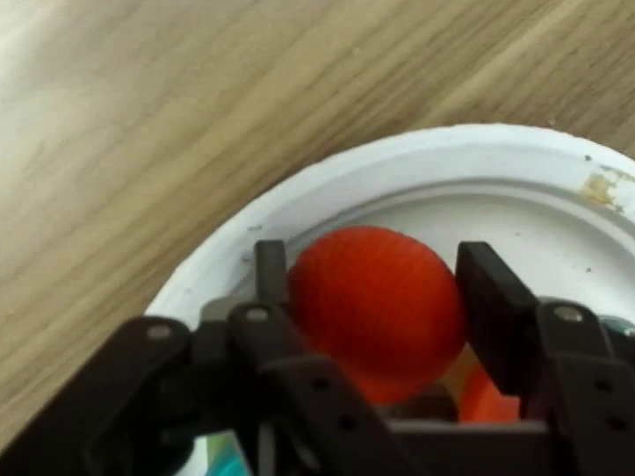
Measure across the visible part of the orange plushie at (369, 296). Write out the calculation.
Actual span: about 4.4 cm
Edges: (314, 242), (447, 371)
Span in pixels = sqrt((447 - 314)^2 + (371 - 242)^2) = 185 px
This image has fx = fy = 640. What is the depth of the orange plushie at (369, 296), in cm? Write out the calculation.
Distance from the camera = focal length * actual span / span in pixels = 640 * 4.4 / 185 = 15.2 cm
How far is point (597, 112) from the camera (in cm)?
20.3
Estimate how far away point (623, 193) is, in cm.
18.8
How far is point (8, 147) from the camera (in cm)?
18.7
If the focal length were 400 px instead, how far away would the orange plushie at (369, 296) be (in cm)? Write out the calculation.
Distance from the camera = focal length * actual span / span in pixels = 400 * 4.4 / 185 = 9.5 cm
